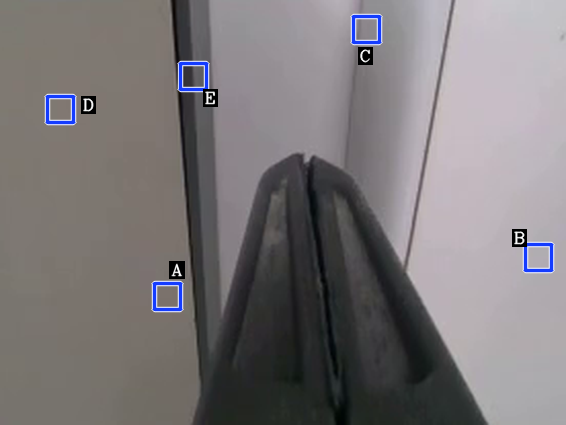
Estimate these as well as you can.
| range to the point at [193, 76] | 18.0 inches |
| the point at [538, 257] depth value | 23.1 inches |
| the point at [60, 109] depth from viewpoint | 18.5 inches |
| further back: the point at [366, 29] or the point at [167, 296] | the point at [366, 29] |
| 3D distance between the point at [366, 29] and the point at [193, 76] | 10.9 inches |
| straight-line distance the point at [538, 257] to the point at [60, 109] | 15.8 inches |
